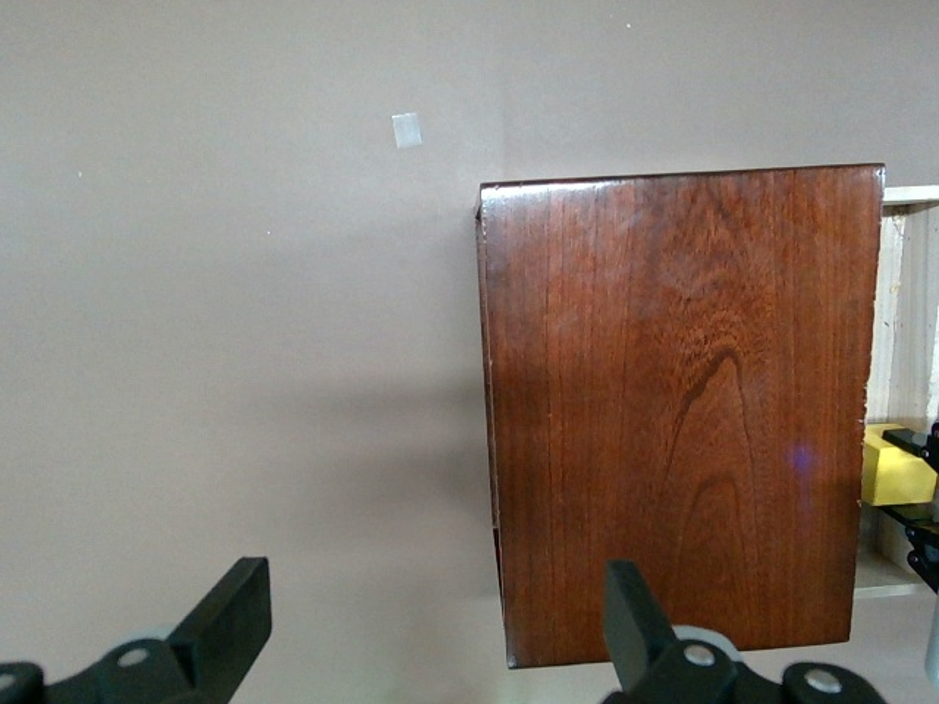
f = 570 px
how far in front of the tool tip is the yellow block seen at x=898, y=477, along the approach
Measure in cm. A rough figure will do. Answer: About 23 cm.
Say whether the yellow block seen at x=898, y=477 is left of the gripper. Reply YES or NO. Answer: NO.
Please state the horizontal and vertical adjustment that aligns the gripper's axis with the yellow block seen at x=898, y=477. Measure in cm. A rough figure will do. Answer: Right by 31 cm; down by 4 cm.
